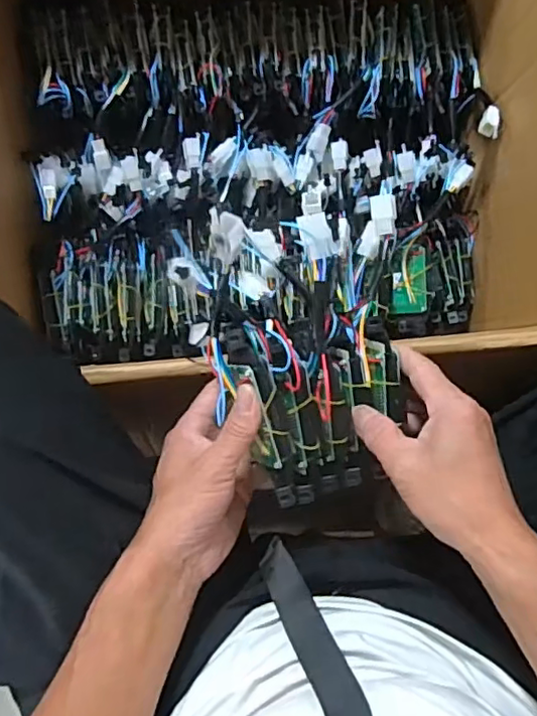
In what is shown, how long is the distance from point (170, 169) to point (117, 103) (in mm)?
88

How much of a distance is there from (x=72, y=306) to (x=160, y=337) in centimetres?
9.5

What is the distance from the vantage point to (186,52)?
64.4 centimetres

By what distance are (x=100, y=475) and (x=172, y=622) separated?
0.108 meters

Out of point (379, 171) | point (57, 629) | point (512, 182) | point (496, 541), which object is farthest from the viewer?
point (379, 171)

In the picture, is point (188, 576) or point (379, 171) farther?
point (379, 171)

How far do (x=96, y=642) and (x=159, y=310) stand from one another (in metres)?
0.344

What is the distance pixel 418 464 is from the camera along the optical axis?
389mm

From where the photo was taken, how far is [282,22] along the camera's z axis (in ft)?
2.113

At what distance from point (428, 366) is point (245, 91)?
415mm

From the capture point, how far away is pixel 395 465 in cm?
40.0

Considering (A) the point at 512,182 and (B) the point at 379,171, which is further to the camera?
(B) the point at 379,171

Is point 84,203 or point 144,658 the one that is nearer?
point 144,658

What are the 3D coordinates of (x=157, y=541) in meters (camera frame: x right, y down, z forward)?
(-0.071, 0.118, 0.401)

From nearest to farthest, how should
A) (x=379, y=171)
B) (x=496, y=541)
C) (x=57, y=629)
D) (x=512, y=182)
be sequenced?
(x=496, y=541), (x=57, y=629), (x=512, y=182), (x=379, y=171)

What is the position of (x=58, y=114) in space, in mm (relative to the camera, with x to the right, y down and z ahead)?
(-229, -269, 655)

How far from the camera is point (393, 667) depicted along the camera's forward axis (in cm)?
38.7

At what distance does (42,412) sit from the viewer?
37.2 cm

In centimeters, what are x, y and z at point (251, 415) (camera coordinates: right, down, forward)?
(-1.1, 3.8, 41.3)

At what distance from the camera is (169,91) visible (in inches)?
25.51

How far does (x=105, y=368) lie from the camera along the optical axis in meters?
0.463

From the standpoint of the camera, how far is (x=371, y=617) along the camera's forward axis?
1.404 ft

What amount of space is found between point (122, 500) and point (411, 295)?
0.409 meters
